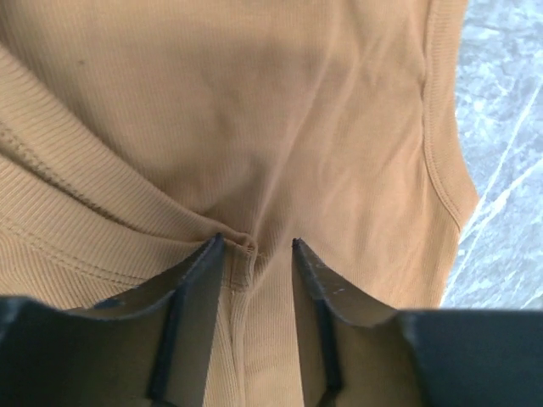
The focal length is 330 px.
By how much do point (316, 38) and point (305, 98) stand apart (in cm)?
2.7

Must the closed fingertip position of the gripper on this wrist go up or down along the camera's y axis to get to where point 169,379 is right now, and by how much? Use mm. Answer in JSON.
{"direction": "down", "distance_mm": 21}

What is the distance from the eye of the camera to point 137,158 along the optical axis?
131 millimetres

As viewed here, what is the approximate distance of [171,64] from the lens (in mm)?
124

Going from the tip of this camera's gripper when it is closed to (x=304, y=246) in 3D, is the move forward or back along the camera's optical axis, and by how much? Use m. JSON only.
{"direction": "back", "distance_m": 0.019}

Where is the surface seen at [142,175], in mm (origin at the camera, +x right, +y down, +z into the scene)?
(-52, -12, 135)

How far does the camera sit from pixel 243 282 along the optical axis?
17.0 centimetres

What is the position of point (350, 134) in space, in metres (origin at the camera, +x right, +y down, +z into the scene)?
(0.043, -0.038, 0.175)

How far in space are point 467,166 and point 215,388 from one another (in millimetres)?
219

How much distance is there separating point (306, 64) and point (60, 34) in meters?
0.096

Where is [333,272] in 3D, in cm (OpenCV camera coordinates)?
(2.0, 2.1, 10.2)

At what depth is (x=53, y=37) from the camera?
0.107 m

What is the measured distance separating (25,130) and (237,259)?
3.93 inches

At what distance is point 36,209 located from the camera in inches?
4.76

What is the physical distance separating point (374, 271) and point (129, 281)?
0.149 meters

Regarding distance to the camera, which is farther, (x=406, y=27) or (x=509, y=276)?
(x=509, y=276)

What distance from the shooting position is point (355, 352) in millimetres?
49

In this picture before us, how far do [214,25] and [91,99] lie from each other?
5.4cm

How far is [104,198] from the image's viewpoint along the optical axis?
5.05 inches

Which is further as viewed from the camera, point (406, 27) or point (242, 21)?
point (406, 27)

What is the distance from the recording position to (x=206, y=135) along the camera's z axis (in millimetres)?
140

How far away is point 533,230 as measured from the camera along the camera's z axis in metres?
0.315

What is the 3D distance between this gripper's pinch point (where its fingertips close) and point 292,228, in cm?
3.2

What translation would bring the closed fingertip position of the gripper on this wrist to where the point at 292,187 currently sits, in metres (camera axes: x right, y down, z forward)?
(0.017, -0.027, 0.020)

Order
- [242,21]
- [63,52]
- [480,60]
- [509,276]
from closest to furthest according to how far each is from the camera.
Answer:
[63,52] → [242,21] → [480,60] → [509,276]

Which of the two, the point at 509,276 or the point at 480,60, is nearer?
the point at 480,60

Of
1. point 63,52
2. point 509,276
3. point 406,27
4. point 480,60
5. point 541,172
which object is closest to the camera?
point 63,52
